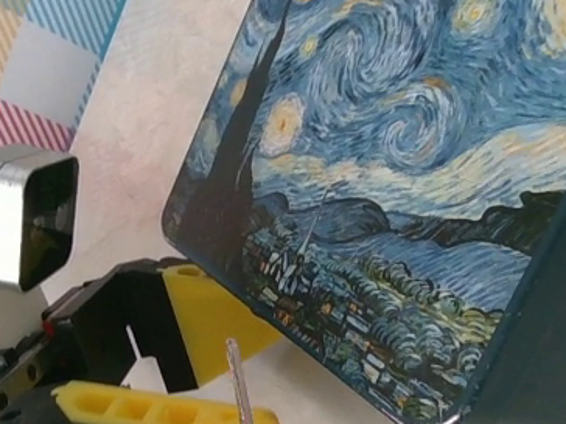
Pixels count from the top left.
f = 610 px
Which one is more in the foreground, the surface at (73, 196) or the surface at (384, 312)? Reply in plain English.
The surface at (384, 312), it seems.
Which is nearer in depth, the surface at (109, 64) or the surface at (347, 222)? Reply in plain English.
The closer one is the surface at (347, 222).
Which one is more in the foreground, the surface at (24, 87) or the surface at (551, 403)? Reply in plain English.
It looks like the surface at (551, 403) is nearer.
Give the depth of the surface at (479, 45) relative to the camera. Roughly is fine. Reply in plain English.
The camera is 162 millimetres from the surface at (479, 45).
